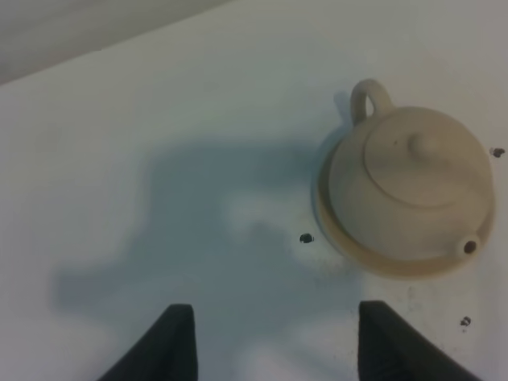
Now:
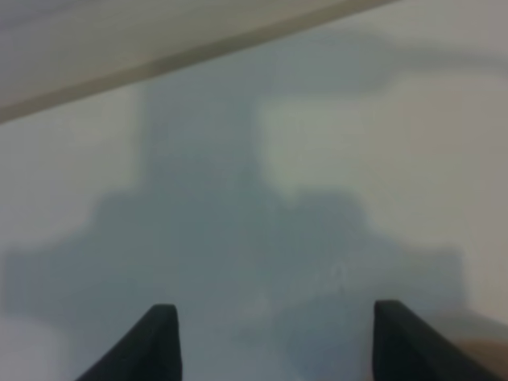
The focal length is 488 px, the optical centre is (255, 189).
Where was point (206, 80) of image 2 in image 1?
[267, 10]
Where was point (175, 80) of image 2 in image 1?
[250, 11]
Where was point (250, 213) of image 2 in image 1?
[297, 68]
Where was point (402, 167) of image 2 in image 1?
[376, 41]
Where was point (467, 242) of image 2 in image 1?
[411, 73]
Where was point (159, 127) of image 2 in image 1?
[244, 34]
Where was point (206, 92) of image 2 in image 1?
[268, 15]
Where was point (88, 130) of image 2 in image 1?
[205, 39]
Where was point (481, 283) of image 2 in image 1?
[419, 91]
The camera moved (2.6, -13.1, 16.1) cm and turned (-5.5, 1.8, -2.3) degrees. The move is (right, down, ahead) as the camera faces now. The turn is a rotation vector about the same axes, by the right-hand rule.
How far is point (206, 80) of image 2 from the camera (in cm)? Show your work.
Same point in image 1: (267, 10)
Lens distortion: small
Corrected for the turn = (267, 10) rotated by (5.5, -1.8, 2.3) degrees = (260, -45)
Parallax in y = -45 − 80 = -125 px
Pixels from centre = -45 − 189 = -234 px
Depth = (focal length × move down − pixels from centre × move ahead) ÷ parallax = (488 × (-13.1) − (-234) × 16.1) ÷ (-125) = (-6392.8 − (-3767.4)) ÷ (-125) = -2625.4 ÷ (-125) = 21.0 cm
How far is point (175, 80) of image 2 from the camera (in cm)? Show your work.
Same point in image 1: (250, 11)
Lens distortion: small
Corrected for the turn = (250, 11) rotated by (5.5, -1.8, 2.3) degrees = (243, -45)
Parallax in y = -45 − 80 = -125 px
Pixels from centre = -45 − 189 = -234 px
Depth = (focal length × move down − pixels from centre × move ahead) ÷ parallax = (488 × (-13.1) − (-234) × 16.1) ÷ (-125) = (-6392.8 − (-3767.4)) ÷ (-125) = -2625.4 ÷ (-125) = 21.0 cm
